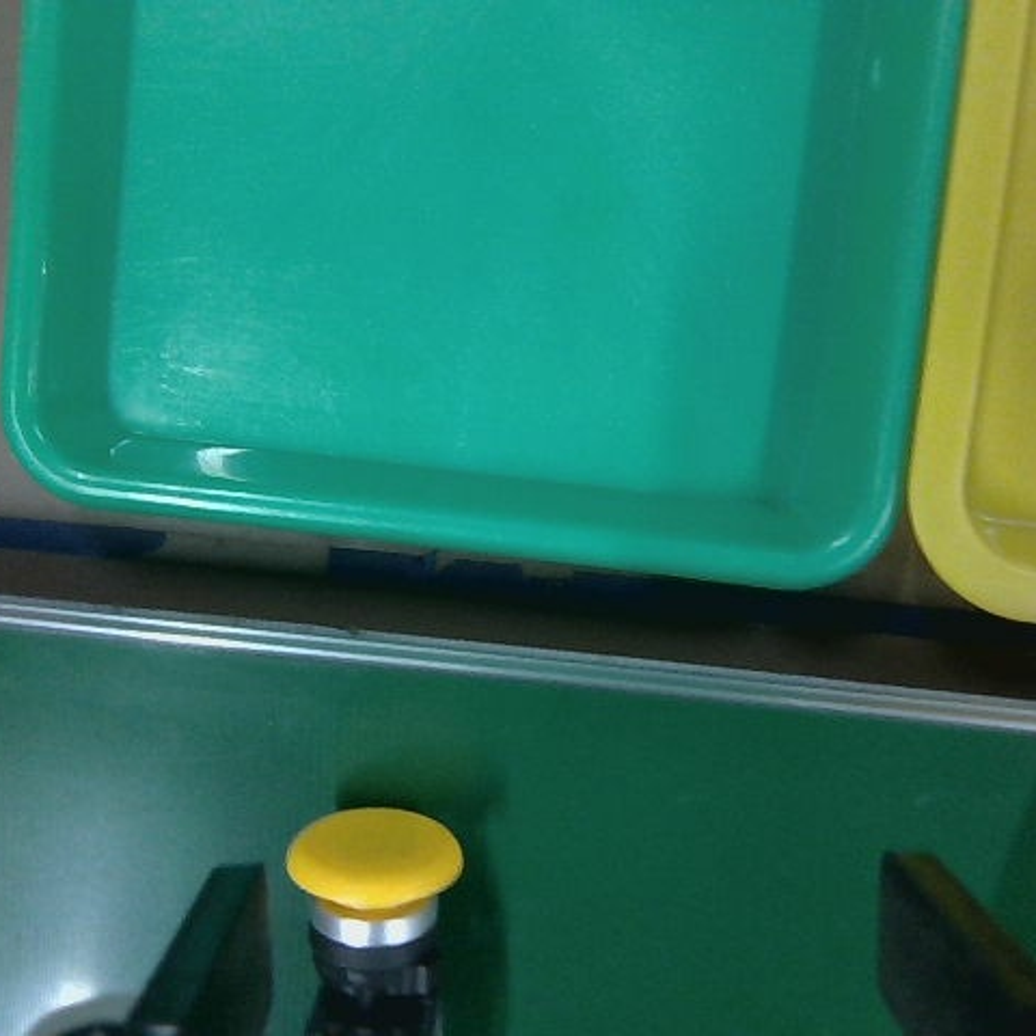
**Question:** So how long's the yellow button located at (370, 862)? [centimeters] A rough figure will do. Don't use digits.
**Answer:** Four centimetres

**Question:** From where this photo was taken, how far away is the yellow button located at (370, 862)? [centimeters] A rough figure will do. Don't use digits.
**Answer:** Twenty-two centimetres

